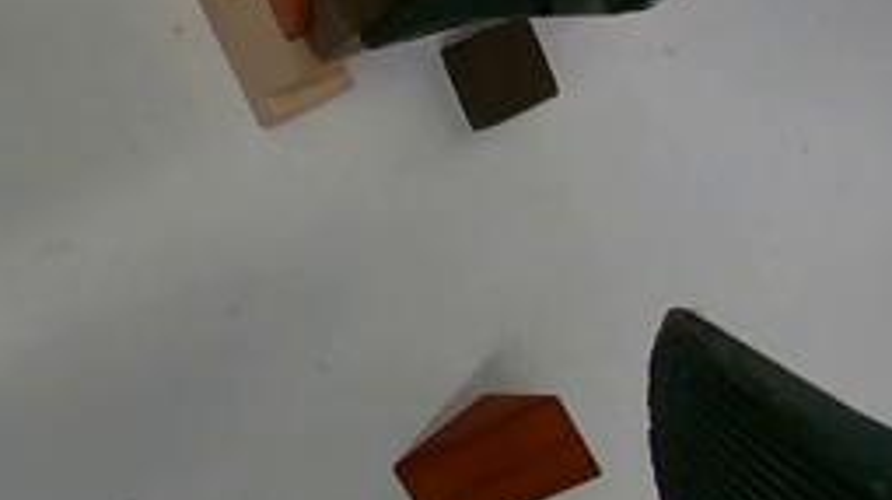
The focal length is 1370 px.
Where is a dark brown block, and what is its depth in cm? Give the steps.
Location: (501, 75)
Edge pixels: (459, 93), (543, 51)
Size in pixels = sqrt((543 - 459)^2 + (93 - 51)^2) = 94 px
True size: about 3.3 cm
Depth = focal length * true size / size in pixels = 1370 * 3.3 / 94 = 48.1 cm
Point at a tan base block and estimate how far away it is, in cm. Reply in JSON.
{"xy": [285, 82], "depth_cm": 42.2}
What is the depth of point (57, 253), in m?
0.401
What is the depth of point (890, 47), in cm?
53.7
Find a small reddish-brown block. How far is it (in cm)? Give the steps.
Location: (508, 449)
Edge pixels: (409, 493), (573, 423)
Size in pixels = sqrt((573 - 409)^2 + (493 - 423)^2) = 178 px
True size: about 5.7 cm
Depth = focal length * true size / size in pixels = 1370 * 5.7 / 178 = 43.9 cm
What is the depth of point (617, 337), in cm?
47.0
